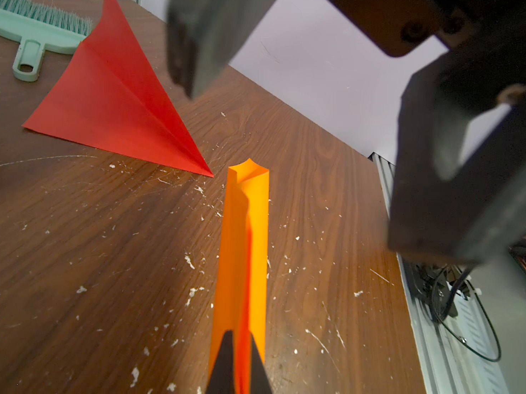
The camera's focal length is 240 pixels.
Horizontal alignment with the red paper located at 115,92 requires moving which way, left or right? Confirmed: left.
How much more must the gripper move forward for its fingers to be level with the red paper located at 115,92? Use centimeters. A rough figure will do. Around 27 centimeters forward.
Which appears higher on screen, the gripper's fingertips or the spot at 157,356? In the 2D image, the gripper's fingertips appear higher than the spot at 157,356.
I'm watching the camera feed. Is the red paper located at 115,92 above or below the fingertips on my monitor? In the shot, the red paper located at 115,92 is above the fingertips.
